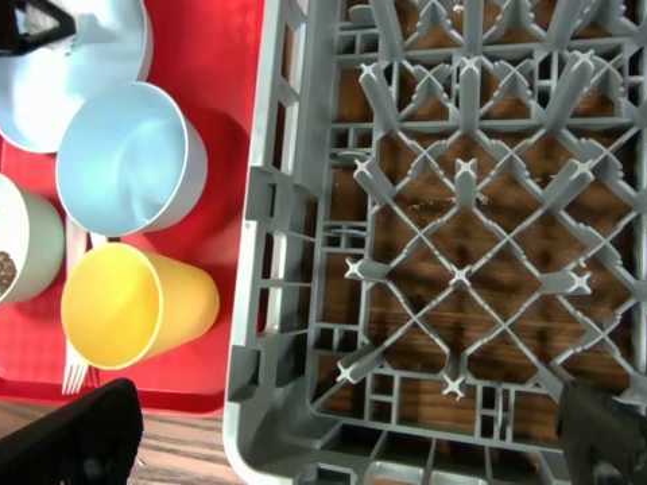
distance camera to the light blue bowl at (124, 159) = 388 mm
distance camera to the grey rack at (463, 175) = 217 mm
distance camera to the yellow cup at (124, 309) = 320 mm
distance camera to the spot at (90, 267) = 295 mm
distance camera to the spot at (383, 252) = 309 mm
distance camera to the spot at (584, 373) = 261 mm
